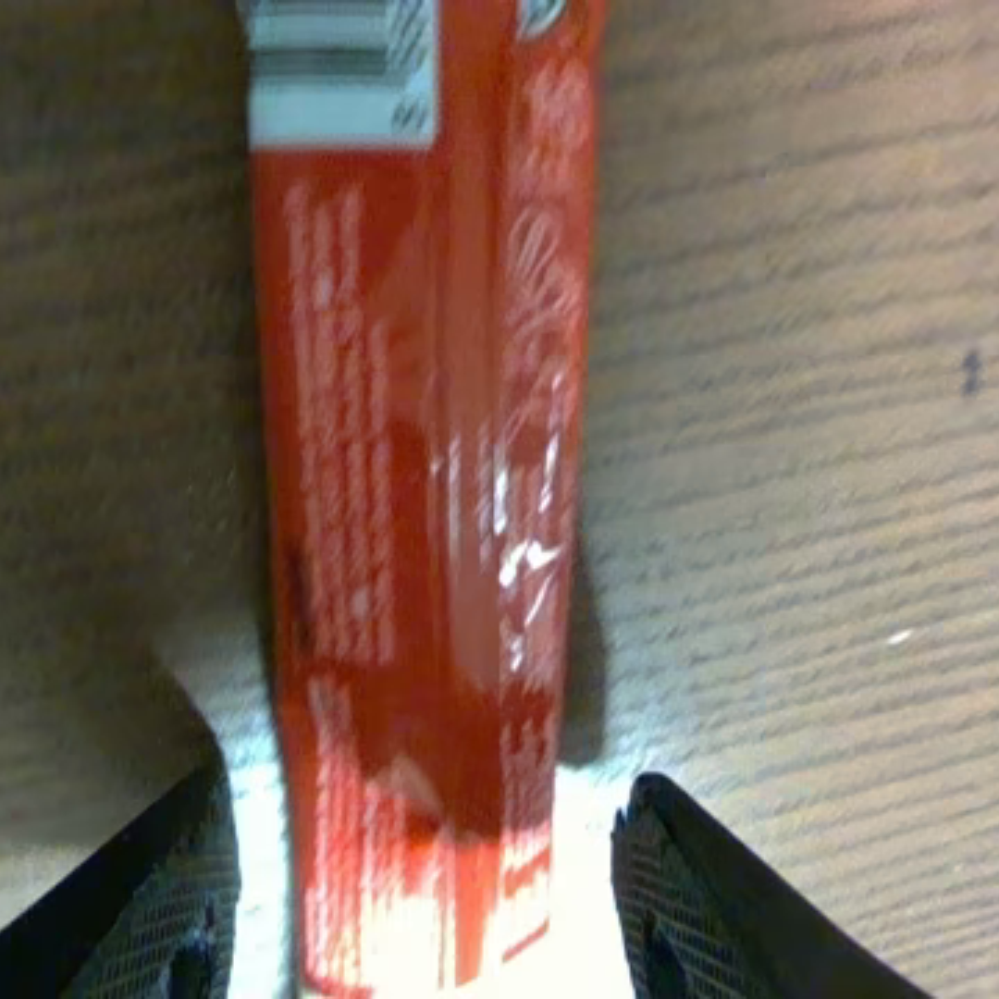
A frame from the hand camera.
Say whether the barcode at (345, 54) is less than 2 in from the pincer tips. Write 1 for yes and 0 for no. 0
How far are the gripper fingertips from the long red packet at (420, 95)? 70 mm.
